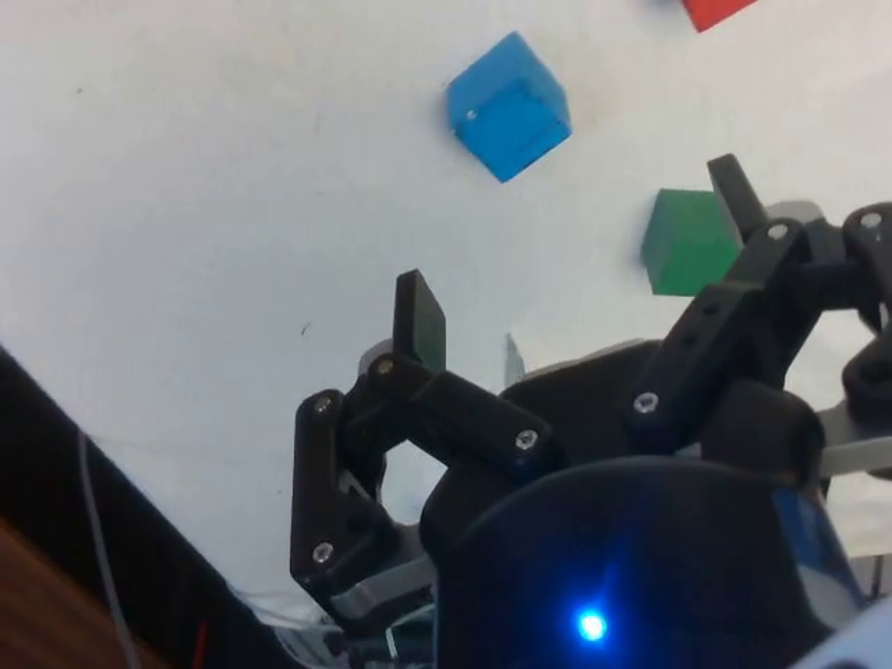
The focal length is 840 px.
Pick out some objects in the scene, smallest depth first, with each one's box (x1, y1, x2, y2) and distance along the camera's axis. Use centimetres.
- blue cube: [447, 32, 571, 183], 45.4 cm
- green cube: [641, 190, 741, 297], 51.7 cm

